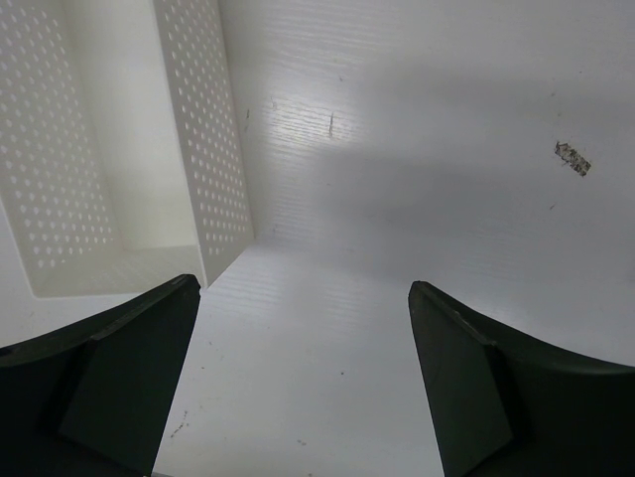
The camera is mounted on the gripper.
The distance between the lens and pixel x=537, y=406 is 63mm.
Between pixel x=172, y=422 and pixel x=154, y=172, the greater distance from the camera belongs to pixel x=172, y=422.
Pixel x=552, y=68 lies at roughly 261mm from the camera.
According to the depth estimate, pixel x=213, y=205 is 244mm from the camera.
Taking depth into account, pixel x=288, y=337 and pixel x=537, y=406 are 294mm apart.
